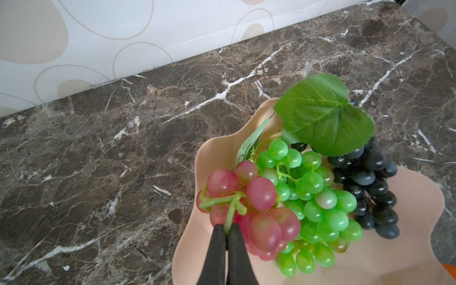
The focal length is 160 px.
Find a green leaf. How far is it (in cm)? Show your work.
Position in the image: (328, 124)
Opposite edges: (295, 85), (348, 153)
Size in pixels = sqrt((348 - 295)**2 + (153 - 85)**2) = 86 px
Physical size ~ 7.4 cm
Depth = focal length * physical size / size in pixels = 160 * 7.4 / 86 = 13.8 cm
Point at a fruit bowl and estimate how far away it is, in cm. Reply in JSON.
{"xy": [377, 260], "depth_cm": 16.4}
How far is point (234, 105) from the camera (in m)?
0.258
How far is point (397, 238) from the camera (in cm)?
16.3
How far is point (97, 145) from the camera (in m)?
0.223
